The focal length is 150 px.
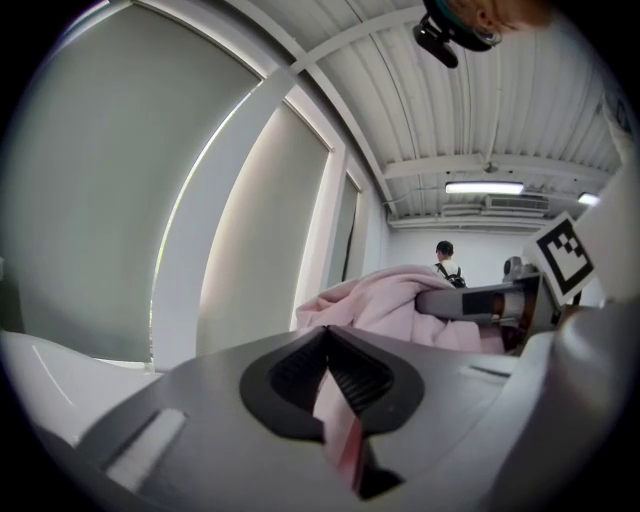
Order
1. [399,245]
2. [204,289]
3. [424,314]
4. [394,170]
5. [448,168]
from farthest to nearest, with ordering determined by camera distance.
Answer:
[399,245] > [394,170] > [448,168] > [204,289] > [424,314]

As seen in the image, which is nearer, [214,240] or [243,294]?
[214,240]

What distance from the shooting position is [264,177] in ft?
3.000

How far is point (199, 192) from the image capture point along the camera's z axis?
1.689ft

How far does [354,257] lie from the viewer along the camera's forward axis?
194.0cm

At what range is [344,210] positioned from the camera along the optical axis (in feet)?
6.079

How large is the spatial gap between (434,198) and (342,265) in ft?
6.937

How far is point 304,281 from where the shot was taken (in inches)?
48.48

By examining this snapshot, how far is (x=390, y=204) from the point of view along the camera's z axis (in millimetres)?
2520

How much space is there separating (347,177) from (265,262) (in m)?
1.567

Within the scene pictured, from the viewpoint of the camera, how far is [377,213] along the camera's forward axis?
7.488 feet

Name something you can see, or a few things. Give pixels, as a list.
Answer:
- cloth (337,430)

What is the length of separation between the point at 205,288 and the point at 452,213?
11.171 ft

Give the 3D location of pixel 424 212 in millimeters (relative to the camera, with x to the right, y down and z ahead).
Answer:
(2108, -882, 2742)

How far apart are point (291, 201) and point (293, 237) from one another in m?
0.285

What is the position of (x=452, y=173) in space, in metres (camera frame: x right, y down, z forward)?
(1.845, -1.164, 1.603)

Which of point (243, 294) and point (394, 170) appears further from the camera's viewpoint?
point (394, 170)

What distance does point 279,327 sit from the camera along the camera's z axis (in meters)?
1.093
